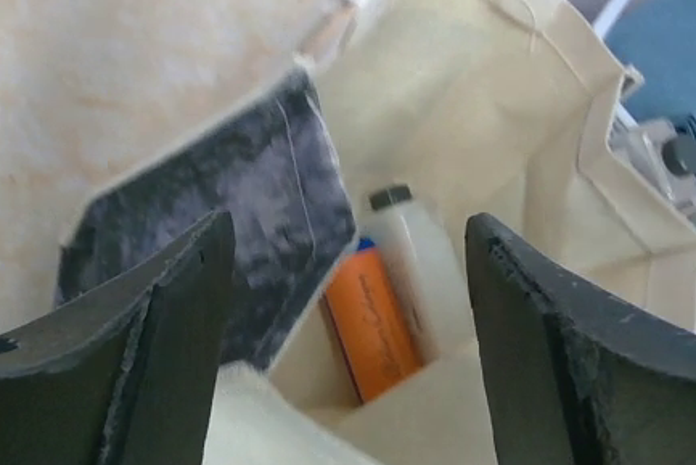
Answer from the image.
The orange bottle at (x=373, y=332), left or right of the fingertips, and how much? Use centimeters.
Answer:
right 1.8 centimeters
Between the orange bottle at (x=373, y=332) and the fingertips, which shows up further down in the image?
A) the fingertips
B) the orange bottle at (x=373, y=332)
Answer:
B
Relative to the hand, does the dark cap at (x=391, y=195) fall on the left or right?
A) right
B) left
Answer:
A
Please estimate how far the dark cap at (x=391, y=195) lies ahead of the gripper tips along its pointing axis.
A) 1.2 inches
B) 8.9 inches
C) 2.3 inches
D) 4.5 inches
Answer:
B
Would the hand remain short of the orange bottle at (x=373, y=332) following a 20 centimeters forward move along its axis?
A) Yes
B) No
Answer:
B
